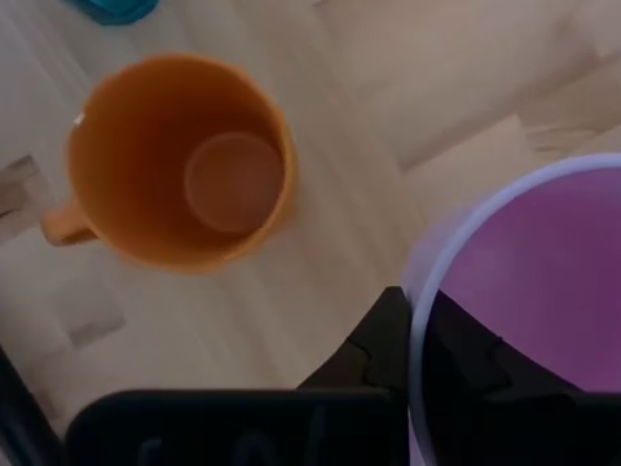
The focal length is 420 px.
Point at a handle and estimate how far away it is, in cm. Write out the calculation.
Position in the image: (65, 228)
Opposite edges: (56, 208), (73, 243)
Size in the image = √((73 - 56)² + (243 - 208)²) = 39 px
Physical size ≈ 1.6 cm
Depth = focal length · physical size / size in the image = 420 · 1.6 / 39 = 17.2 cm
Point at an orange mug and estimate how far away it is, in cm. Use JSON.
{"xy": [180, 148], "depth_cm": 24.4}
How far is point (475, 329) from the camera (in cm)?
7.9
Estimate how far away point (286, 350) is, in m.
0.270
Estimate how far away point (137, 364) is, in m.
0.303
